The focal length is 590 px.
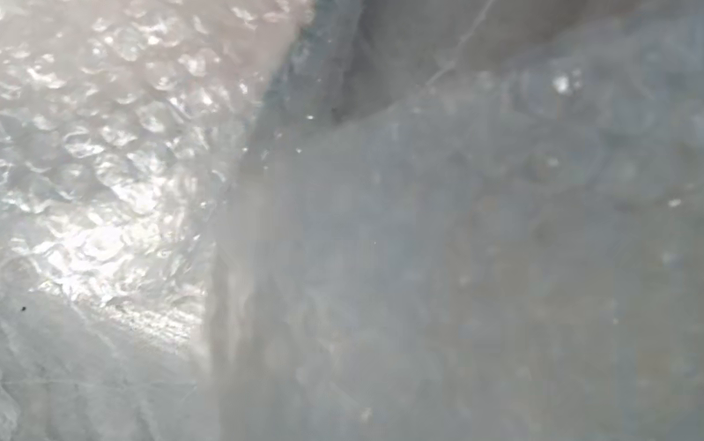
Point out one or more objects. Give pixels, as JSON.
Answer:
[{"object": "bubble wrap sheet", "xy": [676, 224]}]

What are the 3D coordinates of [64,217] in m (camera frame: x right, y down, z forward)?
(-0.079, -0.001, 0.157)

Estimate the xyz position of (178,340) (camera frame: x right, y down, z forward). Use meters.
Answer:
(-0.063, 0.040, 0.211)

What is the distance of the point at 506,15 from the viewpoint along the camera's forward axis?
0.613 feet

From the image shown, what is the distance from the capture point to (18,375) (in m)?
0.215

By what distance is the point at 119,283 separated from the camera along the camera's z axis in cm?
16.6

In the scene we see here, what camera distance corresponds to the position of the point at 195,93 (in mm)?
156

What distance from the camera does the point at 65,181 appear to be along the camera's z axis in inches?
6.15

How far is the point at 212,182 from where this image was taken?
16.7 centimetres

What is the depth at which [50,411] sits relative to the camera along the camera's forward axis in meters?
0.218

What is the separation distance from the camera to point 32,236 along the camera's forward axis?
0.517 ft
